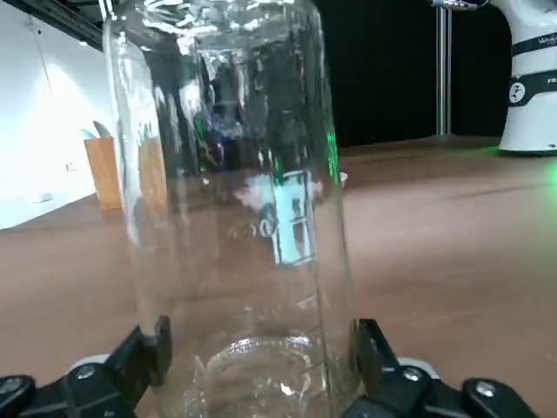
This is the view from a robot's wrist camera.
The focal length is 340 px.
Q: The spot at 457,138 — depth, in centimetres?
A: about 110.3 centimetres
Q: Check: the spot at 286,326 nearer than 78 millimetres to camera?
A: no
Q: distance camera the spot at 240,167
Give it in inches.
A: about 5.2 inches
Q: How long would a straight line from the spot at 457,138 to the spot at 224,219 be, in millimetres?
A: about 1166 millimetres
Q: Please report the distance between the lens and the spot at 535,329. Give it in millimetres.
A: about 172 millimetres
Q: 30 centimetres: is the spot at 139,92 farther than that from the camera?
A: no
